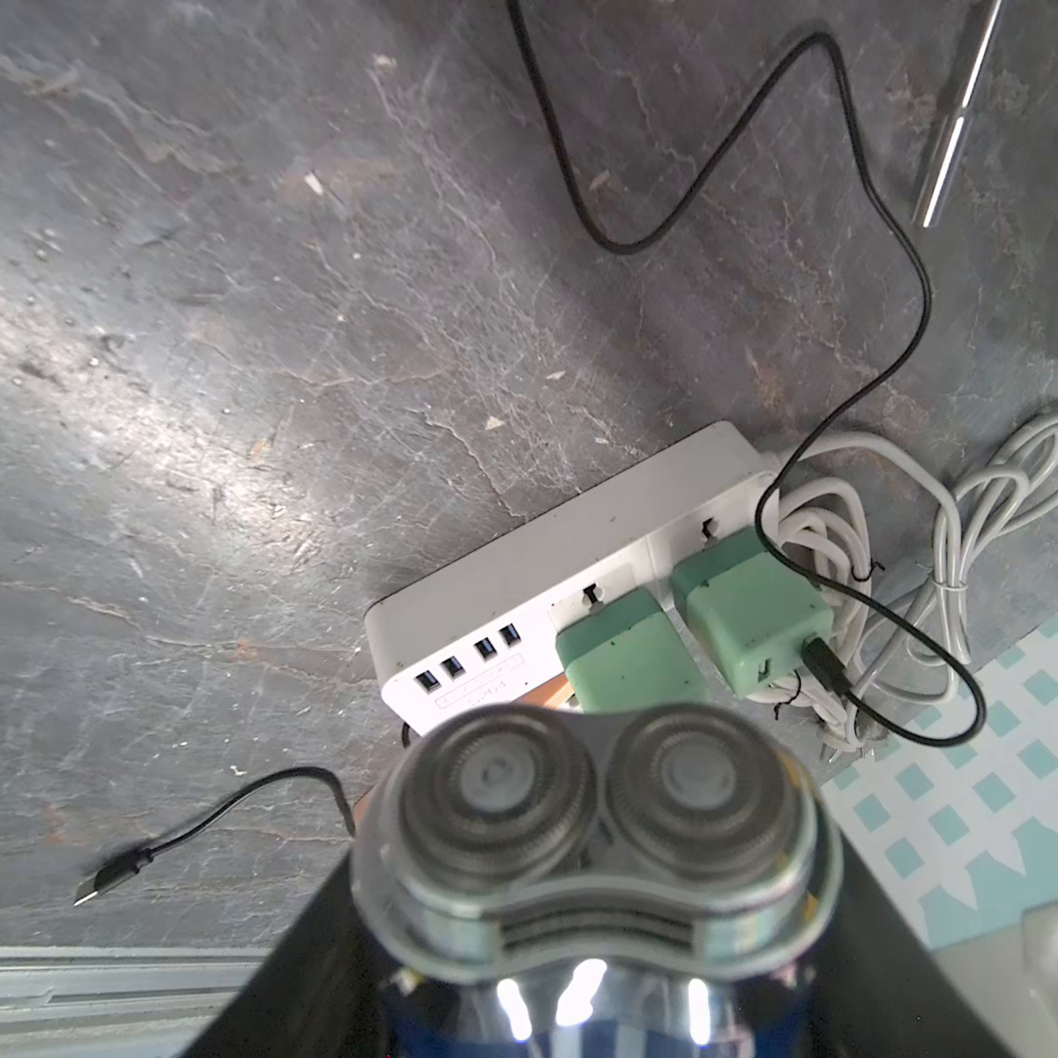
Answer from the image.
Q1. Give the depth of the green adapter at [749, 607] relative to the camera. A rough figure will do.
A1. 21 centimeters

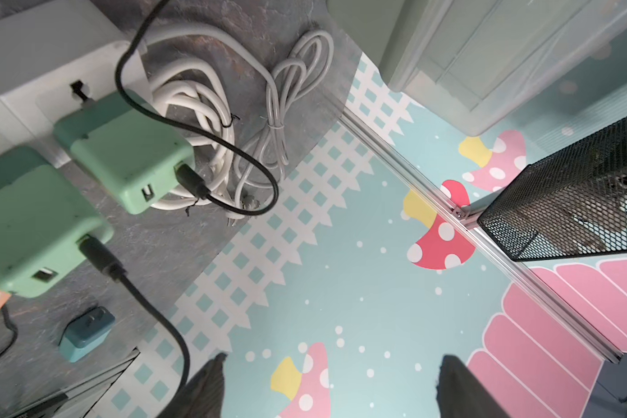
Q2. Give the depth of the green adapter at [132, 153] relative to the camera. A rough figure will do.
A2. 14 centimeters

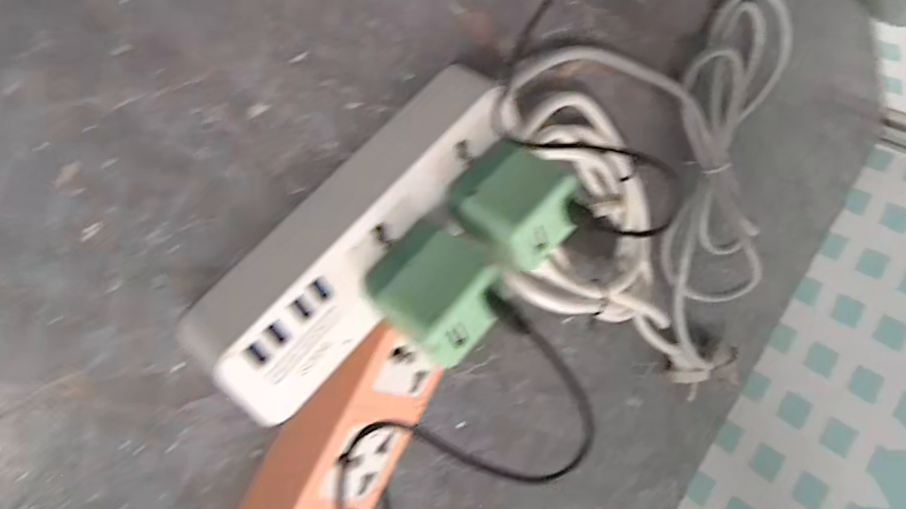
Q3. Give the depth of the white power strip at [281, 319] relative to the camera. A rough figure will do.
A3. 29 centimeters

